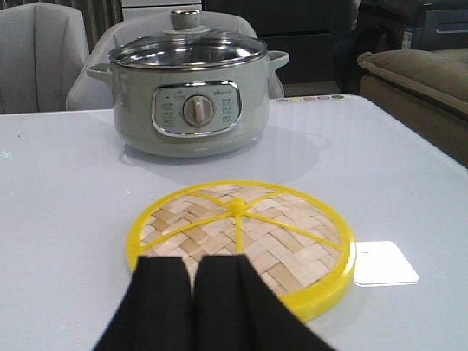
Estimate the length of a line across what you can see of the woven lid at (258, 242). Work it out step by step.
Physical size: about 21.4 cm
Edges: (148, 208), (352, 271)
Size in the image = sqrt((352 - 148)^2 + (271 - 208)^2) = 214 px
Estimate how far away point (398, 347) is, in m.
0.312
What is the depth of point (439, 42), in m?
1.657
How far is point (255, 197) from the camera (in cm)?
44.8
